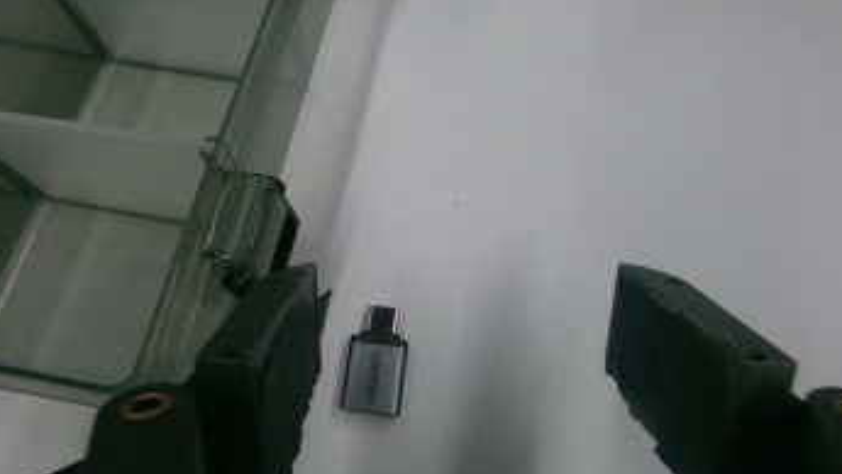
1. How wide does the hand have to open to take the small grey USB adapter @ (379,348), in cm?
approximately 1.3 centimeters
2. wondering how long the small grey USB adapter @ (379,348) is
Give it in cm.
approximately 2.6 centimeters
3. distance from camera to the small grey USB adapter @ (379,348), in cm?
approximately 13.0 centimeters
